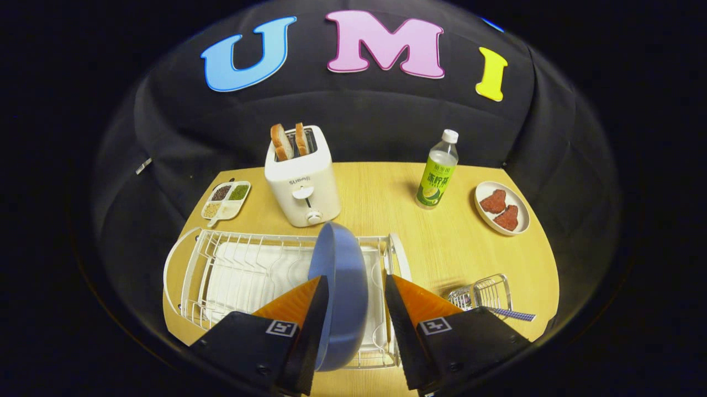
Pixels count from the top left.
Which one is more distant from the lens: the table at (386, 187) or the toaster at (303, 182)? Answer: The table
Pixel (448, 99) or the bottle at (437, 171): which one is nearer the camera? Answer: The bottle at (437, 171)
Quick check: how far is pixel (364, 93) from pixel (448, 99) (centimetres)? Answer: 27.0 cm
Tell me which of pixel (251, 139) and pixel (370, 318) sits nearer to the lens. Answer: Pixel (370, 318)
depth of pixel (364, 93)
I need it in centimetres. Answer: 39.8 cm
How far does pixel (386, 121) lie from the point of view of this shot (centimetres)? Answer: 47.8 cm
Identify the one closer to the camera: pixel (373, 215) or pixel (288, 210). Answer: Pixel (288, 210)
